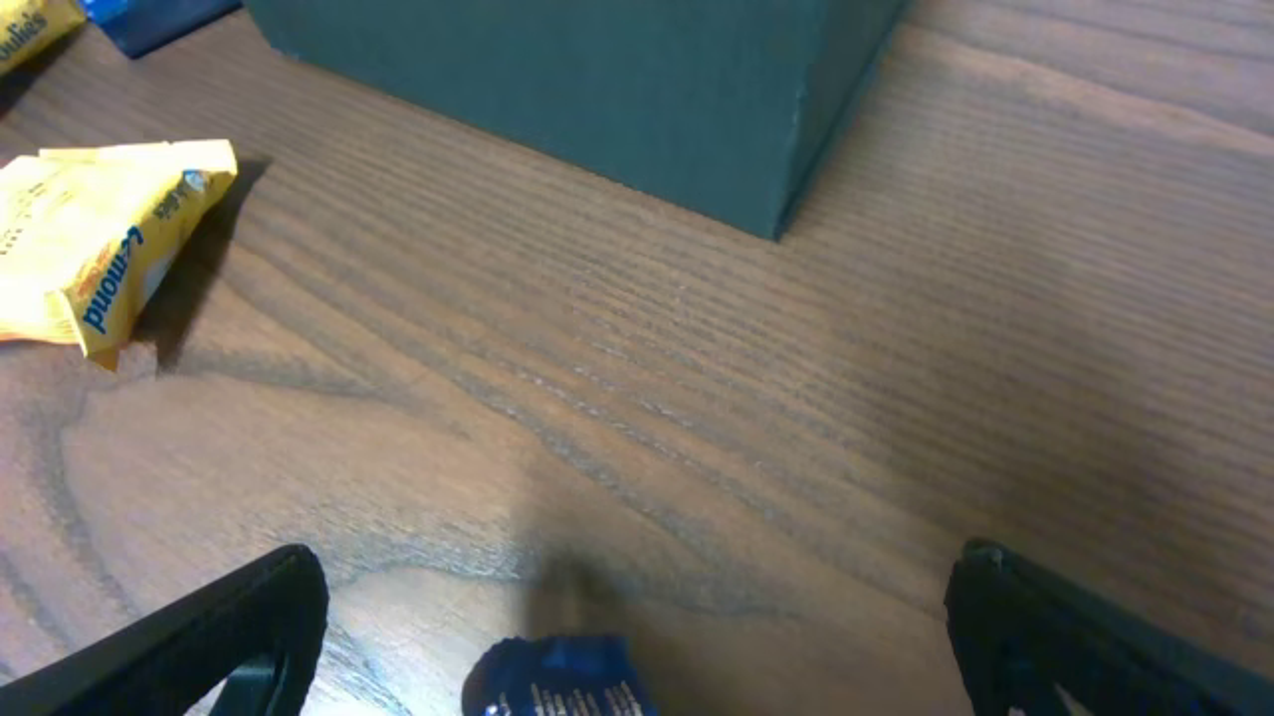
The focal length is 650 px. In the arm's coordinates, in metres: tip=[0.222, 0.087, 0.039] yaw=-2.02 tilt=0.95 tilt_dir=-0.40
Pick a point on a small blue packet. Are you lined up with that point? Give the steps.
Small blue packet: pixel (560, 675)
Going straight down, the gripper lands at: (647, 633)
Gap right in the image ≈ -0.015 m
Gap up in the image ≈ -0.010 m
Image right, in the arm's axes = (cos(yaw), sin(yaw)) = (cos(-2.02), sin(-2.02)) = (-0.434, -0.901)
Image up, in the arm's axes = (-sin(yaw), cos(yaw)) = (0.901, -0.434)
Move = gap right · image right + gap up · image up = -0.015 · (-0.434, -0.901) + (-0.010) · (0.901, -0.434) = (-0.003, 0.018) m
Target = tip + move = (0.222, 0.087) + (-0.003, 0.018) = (0.219, 0.105) m
Length of the move = √((-0.003)² + 0.018²) = 0.018 m
Lined up (within 0.02 m)? 0.018 < 0.02, so yes
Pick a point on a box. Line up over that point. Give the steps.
Box: pixel (687, 96)
Going straight down, the gripper lands at: (647, 633)
Gap right in the image ≈ 0.012 m
Gap up in the image ≈ 0.113 m
Image right, in the arm's axes = (cos(yaw), sin(yaw)) = (cos(-2.02), sin(-2.02)) = (-0.434, -0.901)
Image up, in the arm's axes = (-sin(yaw), cos(yaw)) = (0.901, -0.434)
Move = gap right · image right + gap up · image up = 0.012 · (-0.434, -0.901) + 0.113 · (0.901, -0.434) = (0.097, -0.060) m
Target = tip + move = (0.222, 0.087) + (0.097, -0.060) = (0.319, 0.027) m
Length of the move = √(0.097² + (-0.060)²) = 0.114 m
Lined up before the move (within 0.02 m)? 0.114 ≥ 0.02, so no
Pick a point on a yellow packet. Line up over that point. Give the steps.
Yellow packet: pixel (104, 207)
Going straight down, the gripper lands at: (647, 633)
Gap right in the image ≈ -0.147 m
Gap up in the image ≈ 0.103 m
Image right, in the arm's axes = (cos(yaw), sin(yaw)) = (cos(-2.02), sin(-2.02)) = (-0.434, -0.901)
Image up, in the arm's axes = (-sin(yaw), cos(yaw)) = (0.901, -0.434)
Move = gap right · image right + gap up · image up = -0.147 · (-0.434, -0.901) + 0.103 · (0.901, -0.434) = (0.157, 0.088) m
Target = tip + move = (0.222, 0.087) + (0.157, 0.088) = (0.379, 0.175) m
Length of the move = √(0.157² + 0.088²) = 0.180 m
Lined up before the move (within 0.02 m)? 0.180 ≥ 0.02, so no
